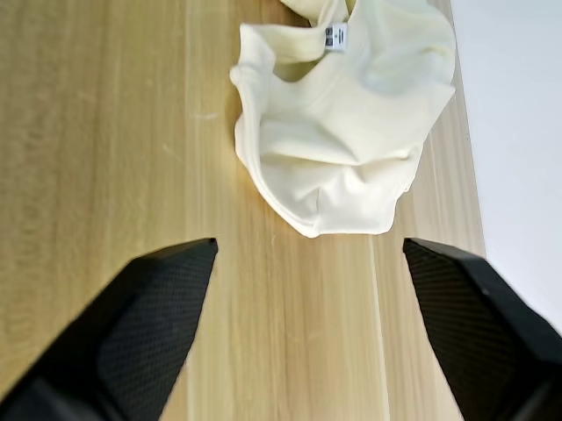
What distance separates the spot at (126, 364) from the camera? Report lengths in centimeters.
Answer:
5.4 cm
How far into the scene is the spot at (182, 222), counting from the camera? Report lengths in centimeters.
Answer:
14.8 cm
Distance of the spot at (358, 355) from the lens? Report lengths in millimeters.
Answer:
250 mm
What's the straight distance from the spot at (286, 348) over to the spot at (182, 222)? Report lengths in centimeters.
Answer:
11.7 cm
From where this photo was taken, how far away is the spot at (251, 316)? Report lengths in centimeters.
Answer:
17.5 cm
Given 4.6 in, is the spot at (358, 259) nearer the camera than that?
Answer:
no
